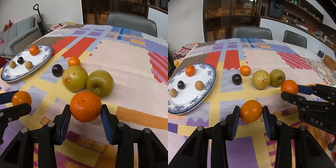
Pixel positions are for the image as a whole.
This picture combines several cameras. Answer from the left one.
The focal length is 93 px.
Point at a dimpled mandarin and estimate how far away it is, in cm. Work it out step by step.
Location: (86, 108)
Edge pixels: (69, 107), (101, 107)
Size in pixels = 101 − 69 = 32 px
Physical size ≈ 3.7 cm
Distance = focal length × physical size ÷ size in pixels = 93 × 3.7 ÷ 32 = 10.8 cm
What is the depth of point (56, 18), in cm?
150.1
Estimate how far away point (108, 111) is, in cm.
9.8
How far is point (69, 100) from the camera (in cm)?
17.2
